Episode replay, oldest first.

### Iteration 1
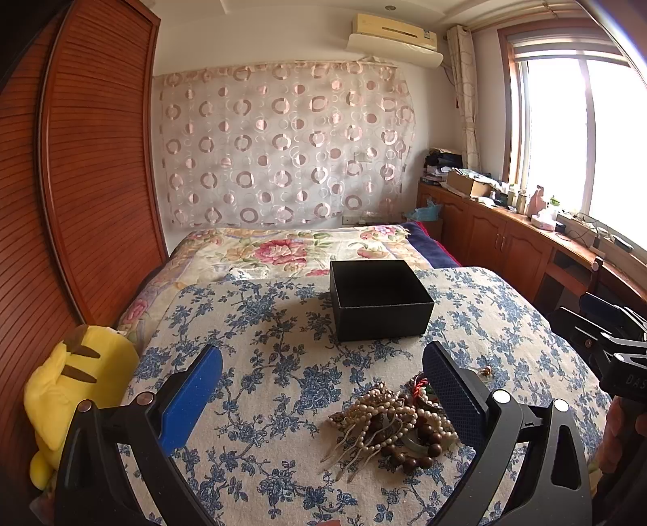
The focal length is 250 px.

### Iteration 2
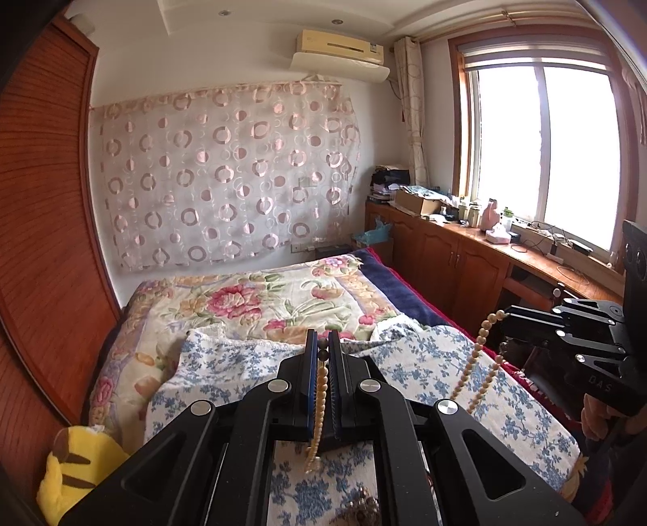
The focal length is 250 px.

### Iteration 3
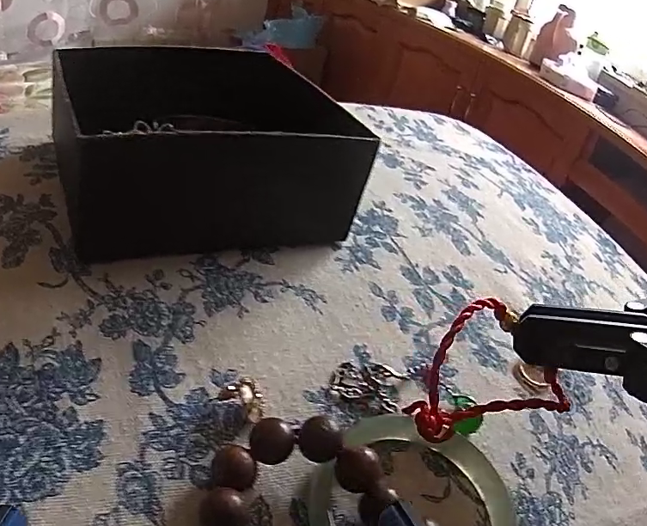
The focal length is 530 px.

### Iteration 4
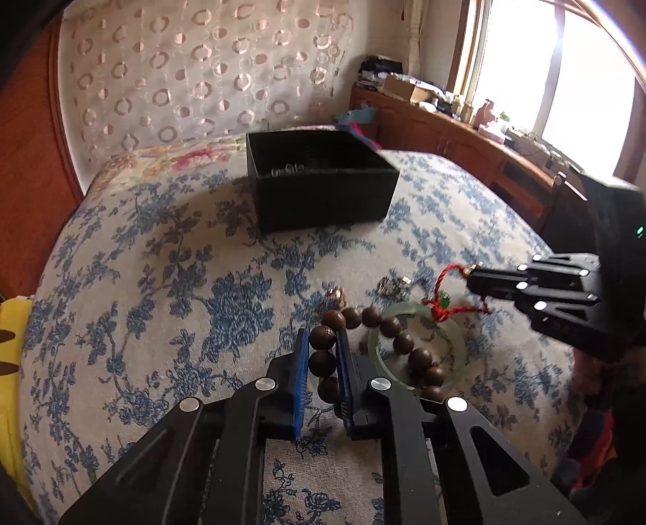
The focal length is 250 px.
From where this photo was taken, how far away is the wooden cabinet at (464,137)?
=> 109.2cm
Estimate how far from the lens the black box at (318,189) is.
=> 19.5cm
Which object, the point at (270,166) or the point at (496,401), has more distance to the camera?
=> the point at (270,166)
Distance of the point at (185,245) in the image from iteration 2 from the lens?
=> 185.5cm
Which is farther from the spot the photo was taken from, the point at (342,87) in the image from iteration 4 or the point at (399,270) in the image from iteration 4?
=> the point at (342,87) in the image from iteration 4
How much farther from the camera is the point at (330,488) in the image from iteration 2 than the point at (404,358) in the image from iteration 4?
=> 9.2cm
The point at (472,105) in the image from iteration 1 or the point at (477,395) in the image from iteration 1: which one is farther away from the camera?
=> the point at (472,105) in the image from iteration 1
